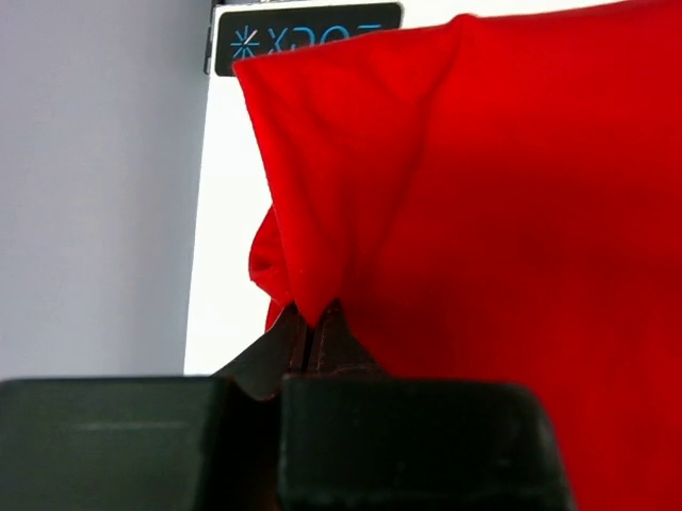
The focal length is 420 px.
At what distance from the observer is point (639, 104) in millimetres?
134

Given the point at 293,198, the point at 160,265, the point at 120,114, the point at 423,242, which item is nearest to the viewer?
the point at 293,198

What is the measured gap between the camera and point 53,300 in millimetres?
230

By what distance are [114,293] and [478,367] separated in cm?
22.0

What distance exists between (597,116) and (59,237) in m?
0.254

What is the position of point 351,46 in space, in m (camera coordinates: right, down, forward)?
(0.006, -0.074, 0.143)

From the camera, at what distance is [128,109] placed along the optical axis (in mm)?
240

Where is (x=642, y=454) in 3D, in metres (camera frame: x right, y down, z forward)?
(0.103, 0.065, 0.137)

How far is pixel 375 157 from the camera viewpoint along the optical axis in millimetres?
148

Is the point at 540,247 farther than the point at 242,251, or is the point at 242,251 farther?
the point at 242,251

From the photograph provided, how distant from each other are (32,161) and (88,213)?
0.039 metres

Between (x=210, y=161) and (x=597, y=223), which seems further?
(x=210, y=161)

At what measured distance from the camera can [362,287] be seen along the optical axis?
0.147 meters

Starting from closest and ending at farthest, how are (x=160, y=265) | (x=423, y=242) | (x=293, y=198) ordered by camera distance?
(x=293, y=198), (x=423, y=242), (x=160, y=265)

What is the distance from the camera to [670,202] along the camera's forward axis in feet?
0.436

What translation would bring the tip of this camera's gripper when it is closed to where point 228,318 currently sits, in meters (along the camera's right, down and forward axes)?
(-0.058, 0.019, 0.106)

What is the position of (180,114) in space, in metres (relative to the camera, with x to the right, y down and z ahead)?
(-0.098, -0.093, 0.267)

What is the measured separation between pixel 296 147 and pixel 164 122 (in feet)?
0.533

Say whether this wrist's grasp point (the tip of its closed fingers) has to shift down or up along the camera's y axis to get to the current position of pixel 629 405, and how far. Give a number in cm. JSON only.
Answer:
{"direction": "down", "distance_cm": 3.2}

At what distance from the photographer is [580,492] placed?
14.1cm

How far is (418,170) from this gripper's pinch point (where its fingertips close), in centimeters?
6.2

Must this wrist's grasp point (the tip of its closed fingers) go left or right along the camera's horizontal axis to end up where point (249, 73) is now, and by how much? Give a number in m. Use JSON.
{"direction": "left", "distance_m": 0.022}

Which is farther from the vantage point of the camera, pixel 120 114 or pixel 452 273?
pixel 120 114

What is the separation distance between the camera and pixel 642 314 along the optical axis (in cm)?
13.8

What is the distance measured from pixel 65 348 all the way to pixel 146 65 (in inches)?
6.78

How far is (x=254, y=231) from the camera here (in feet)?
0.783

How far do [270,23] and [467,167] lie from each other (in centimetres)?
13.8
